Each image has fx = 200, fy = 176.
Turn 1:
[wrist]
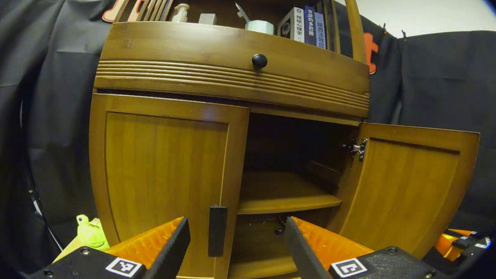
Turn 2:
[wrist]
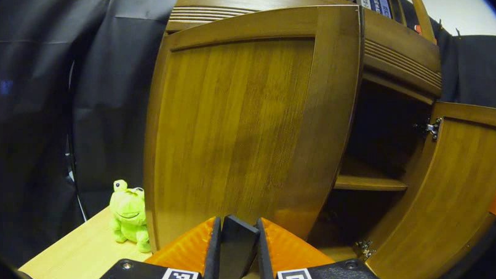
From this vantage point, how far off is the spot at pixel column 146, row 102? 0.590 m
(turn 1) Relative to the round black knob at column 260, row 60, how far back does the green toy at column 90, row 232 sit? 0.063 m
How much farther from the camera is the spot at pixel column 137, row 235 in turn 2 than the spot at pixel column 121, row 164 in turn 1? 0.127 m
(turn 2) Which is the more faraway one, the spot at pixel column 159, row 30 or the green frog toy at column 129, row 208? the spot at pixel column 159, row 30
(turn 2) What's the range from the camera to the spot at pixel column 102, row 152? 0.549 m
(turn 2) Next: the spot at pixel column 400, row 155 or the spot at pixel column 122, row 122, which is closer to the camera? the spot at pixel column 400, row 155
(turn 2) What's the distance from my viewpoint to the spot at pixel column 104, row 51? 0.442 m
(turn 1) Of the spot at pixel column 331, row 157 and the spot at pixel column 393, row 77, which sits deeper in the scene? the spot at pixel column 393, row 77
